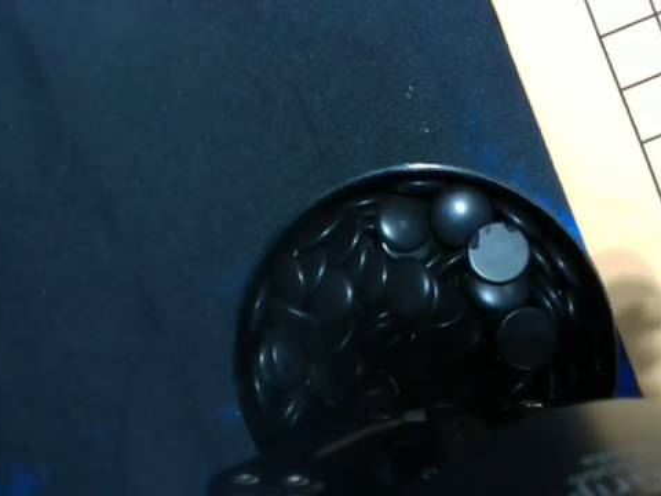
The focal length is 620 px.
### Let's figure out how wide the small glossy black stone at pixel (401, 215) is.
18 mm

### Let me check the distance from the round black bowl at pixel (471, 379) to the small glossy black stone at pixel (401, 215).
63 mm

